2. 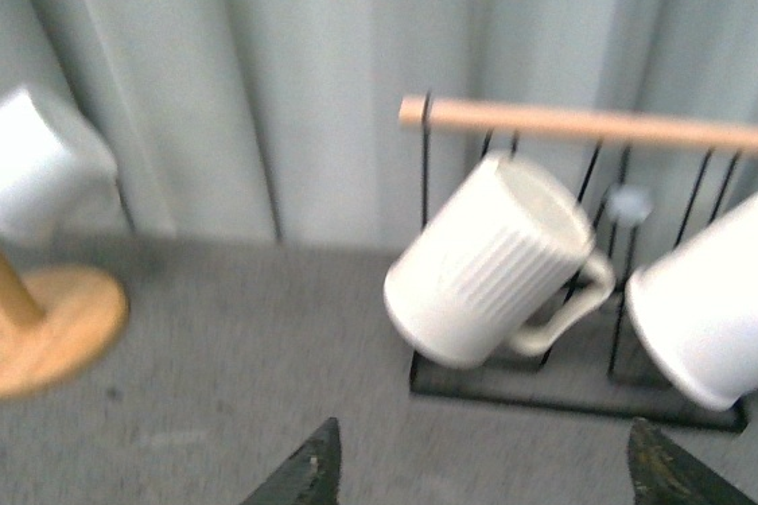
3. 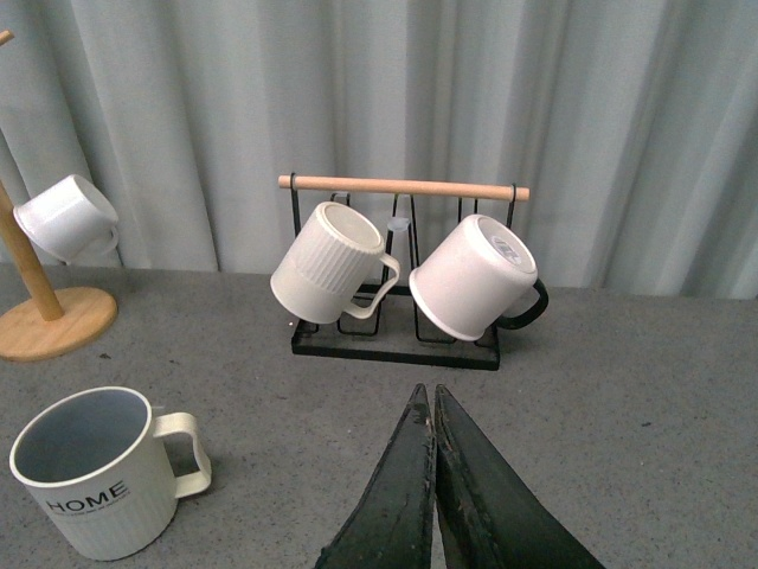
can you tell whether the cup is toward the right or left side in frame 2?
right
